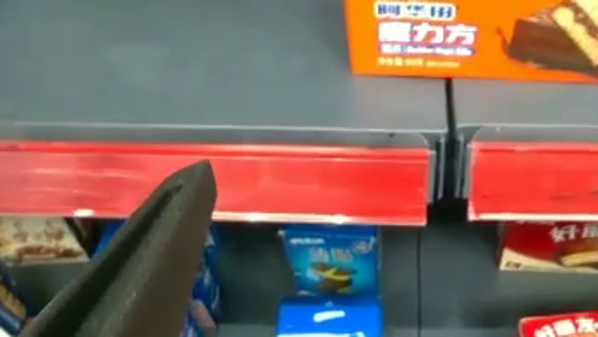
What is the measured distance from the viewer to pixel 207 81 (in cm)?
32.6

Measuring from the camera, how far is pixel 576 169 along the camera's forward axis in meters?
0.279

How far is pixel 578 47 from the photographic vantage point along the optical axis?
283mm

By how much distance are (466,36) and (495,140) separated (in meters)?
0.058

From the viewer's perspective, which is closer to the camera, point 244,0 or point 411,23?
point 411,23

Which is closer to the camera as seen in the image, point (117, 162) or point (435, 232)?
point (117, 162)

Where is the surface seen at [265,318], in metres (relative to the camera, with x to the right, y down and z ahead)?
(-0.038, 0.178, 0.664)

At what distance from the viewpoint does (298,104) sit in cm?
30.9

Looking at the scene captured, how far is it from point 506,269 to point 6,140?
55.3 centimetres

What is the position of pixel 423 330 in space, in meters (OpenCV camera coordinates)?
(0.146, 0.192, 0.634)

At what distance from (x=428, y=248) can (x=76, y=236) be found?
16.69 inches

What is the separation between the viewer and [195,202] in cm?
11.5

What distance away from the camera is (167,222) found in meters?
0.105

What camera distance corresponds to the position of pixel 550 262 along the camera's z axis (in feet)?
2.084

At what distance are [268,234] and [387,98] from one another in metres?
0.460

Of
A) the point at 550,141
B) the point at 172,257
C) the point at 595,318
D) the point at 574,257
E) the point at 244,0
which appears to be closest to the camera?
the point at 172,257

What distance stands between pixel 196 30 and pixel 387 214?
0.540 ft

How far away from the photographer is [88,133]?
312 millimetres

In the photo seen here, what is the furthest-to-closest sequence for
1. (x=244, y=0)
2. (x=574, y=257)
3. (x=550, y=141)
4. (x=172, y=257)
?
1. (x=574, y=257)
2. (x=244, y=0)
3. (x=550, y=141)
4. (x=172, y=257)

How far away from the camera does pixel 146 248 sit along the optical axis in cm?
9.9

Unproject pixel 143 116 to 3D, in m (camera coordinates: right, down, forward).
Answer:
(-0.080, -0.027, 0.312)

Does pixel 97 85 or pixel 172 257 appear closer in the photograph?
pixel 172 257

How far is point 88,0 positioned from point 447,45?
0.234m
